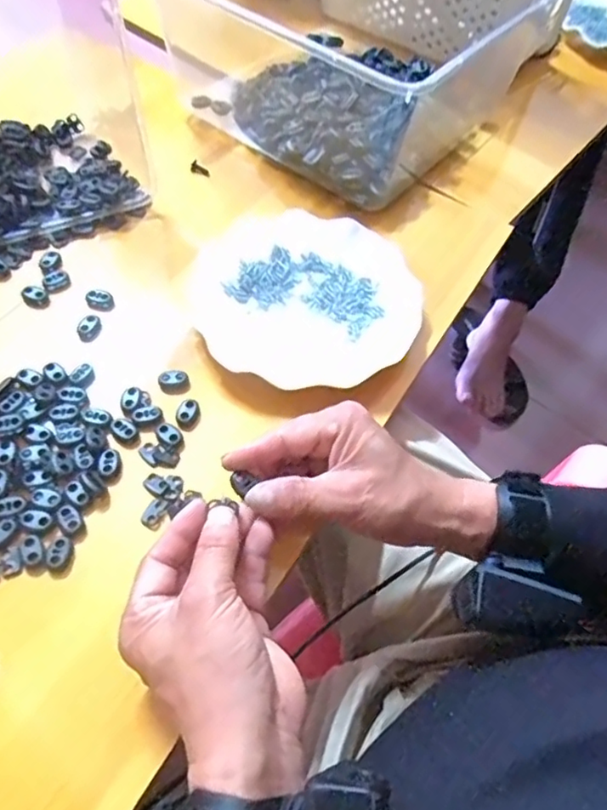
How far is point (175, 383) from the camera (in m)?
0.436
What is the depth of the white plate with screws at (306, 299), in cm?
49.9
